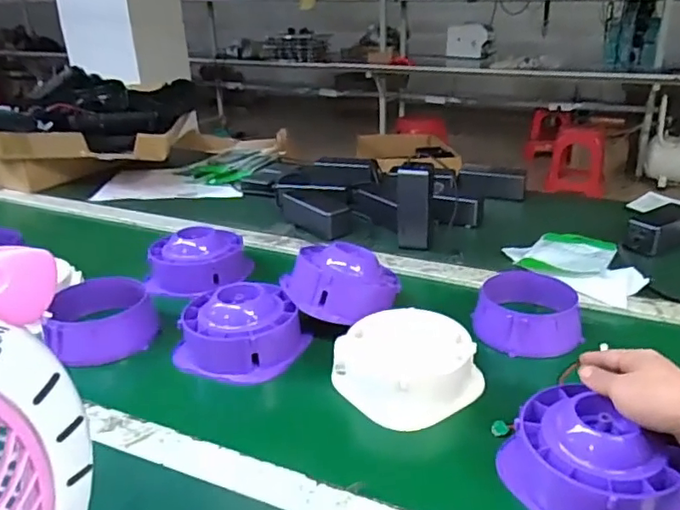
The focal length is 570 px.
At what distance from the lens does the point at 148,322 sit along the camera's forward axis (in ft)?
2.248

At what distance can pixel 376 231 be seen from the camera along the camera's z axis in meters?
0.941

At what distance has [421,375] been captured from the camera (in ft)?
1.792

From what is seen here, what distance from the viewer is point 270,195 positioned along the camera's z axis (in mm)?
1102

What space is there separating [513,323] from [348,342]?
0.185m

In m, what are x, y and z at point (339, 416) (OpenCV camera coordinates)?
(0.000, 0.175, 0.617)

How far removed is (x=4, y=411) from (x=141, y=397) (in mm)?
386

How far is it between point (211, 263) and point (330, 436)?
0.953 ft

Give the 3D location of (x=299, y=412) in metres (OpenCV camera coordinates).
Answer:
(-0.044, 0.175, 0.635)

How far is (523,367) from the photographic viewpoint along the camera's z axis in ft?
2.148

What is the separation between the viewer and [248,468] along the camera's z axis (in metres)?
0.480

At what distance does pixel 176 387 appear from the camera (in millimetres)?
670

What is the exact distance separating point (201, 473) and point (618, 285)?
0.543 metres

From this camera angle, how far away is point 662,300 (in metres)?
0.698

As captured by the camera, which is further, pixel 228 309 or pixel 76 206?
pixel 76 206

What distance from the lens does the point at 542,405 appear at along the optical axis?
0.475 m

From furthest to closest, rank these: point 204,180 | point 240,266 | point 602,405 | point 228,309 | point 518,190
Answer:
1. point 204,180
2. point 518,190
3. point 240,266
4. point 228,309
5. point 602,405

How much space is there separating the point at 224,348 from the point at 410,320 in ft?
0.650

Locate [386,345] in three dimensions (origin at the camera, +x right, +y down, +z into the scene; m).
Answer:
(0.048, 0.094, 0.587)

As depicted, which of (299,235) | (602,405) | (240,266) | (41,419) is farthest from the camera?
(299,235)

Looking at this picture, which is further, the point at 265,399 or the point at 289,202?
the point at 289,202

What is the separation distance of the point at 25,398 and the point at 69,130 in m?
0.932
